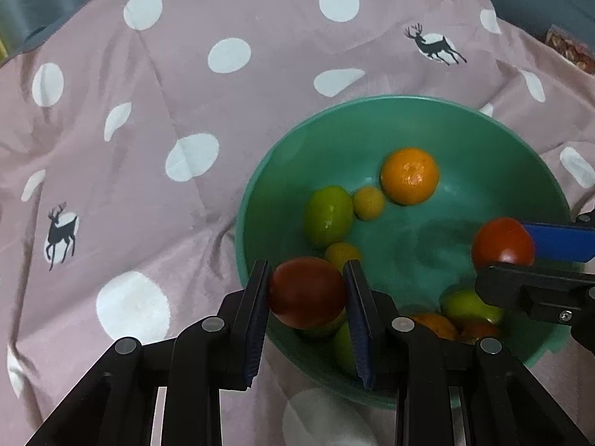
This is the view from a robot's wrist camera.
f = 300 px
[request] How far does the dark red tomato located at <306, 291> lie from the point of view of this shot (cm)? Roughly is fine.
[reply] 10 centimeters
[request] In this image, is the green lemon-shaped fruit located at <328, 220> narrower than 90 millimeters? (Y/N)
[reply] Y
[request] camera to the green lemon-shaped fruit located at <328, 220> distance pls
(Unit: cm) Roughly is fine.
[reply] 21 centimeters
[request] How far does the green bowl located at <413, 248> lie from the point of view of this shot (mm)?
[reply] 217 millimeters
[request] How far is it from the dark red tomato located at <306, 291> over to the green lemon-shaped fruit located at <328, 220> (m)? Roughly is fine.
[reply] 0.11 meters
